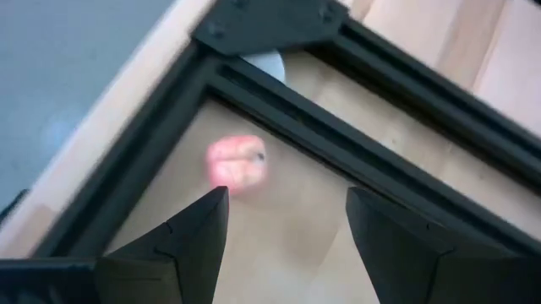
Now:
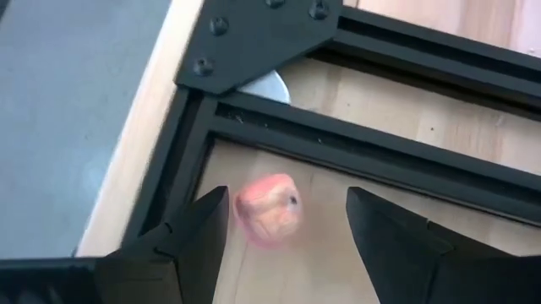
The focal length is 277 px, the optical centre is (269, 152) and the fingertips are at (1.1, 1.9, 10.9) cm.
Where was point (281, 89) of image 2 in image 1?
[280, 68]
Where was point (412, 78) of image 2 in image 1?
[388, 94]
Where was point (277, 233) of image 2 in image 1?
[242, 181]
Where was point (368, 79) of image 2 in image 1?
[353, 85]
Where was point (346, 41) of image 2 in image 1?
[343, 46]
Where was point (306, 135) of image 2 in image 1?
[293, 115]
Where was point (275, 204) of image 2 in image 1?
[244, 156]
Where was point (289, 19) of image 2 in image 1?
[300, 11]
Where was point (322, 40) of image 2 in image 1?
[323, 38]
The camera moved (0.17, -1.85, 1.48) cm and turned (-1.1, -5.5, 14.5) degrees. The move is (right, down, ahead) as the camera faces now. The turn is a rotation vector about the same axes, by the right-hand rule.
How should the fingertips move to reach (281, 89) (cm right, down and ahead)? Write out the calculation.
Match in image 1: (280, 68)
Lens distortion: small
Corrected for the turn = (280, 68) rotated by (1.1, 5.5, -14.5) degrees = (284, 58)
Shift in y = 58 − 89 = -31 px
Pixels from centre = 58 − 152 = -94 px
Depth = (focal length × move down − pixels from centre × move ahead) / shift = (277 × (-1.85) − (-94) × 1.48) / (-31) = (-512.45 − (-139.12)) / (-31) = -373.33 / (-31) = 12.0 cm
Right of the camera = (x − centre x) × depth / focal length = (281 − 269) × 12.0 / 277 = 0.5 cm
Down from the camera = (y − centre y) × depth / focal length = (89 − 152) × 12.0 / 277 = -2.7 cm
From the fingertips = (right, down, depth) − fingertips = (0.5, -2.7, 12.0) − (1.1, 1.9, 10.9) = (-0.6, -4.6, 1.1) cm
Between the fingers? no
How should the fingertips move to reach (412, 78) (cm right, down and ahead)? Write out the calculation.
Match in image 1: (388, 94)
Lens distortion: small
Corrected for the turn = (388, 94) rotated by (1.1, 5.5, -14.5) degrees = (401, 53)
Shift in y = 53 − 78 = -25 px
Pixels from centre = 53 − 152 = -99 px
Depth = (focal length × move down − pixels from centre × move ahead) / shift = (277 × (-1.85) − (-99) × 1.48) / (-25) = (-512.45 − (-146.52)) / (-25) = -365.93 / (-25) = 14.6 cm
Right of the camera = (x − centre x) × depth / focal length = (412 − 269) × 14.6 / 277 = 7.5 cm
Down from the camera = (y − centre y) × depth / focal length = (78 − 152) × 14.6 / 277 = -3.9 cm
From the fingertips = (right, down, depth) − fingertips = (7.5, -3.9, 14.6) − (1.1, 1.9, 10.9) = (6.4, -5.8, 3.7) cm
Between the fingers? no
